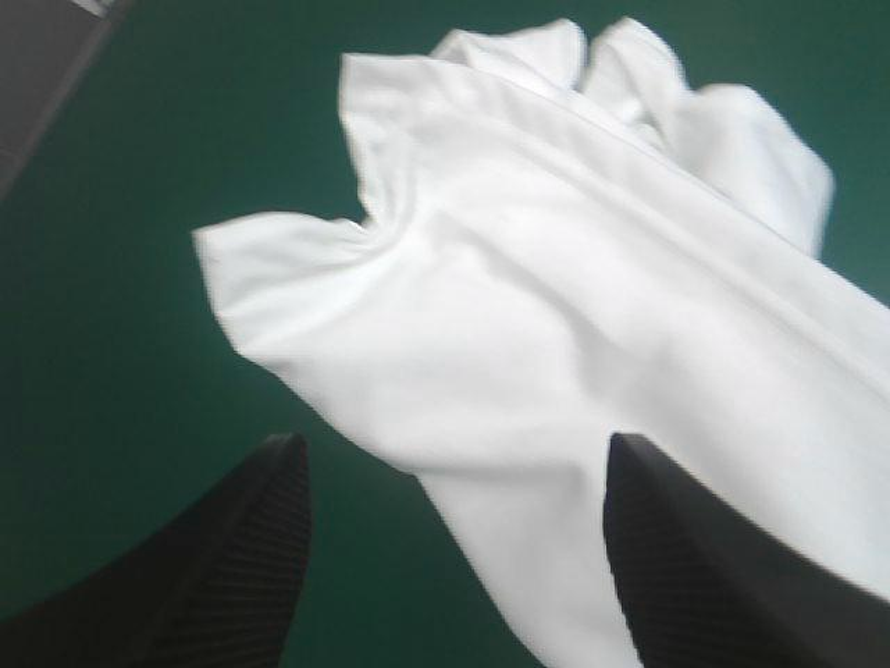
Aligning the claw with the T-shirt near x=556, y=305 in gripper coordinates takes 4.3 cm right and 2.4 cm down.
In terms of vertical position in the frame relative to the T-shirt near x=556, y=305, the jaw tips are further down.
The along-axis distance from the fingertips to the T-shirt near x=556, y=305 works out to 15.0 cm.
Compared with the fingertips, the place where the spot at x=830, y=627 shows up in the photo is lower.
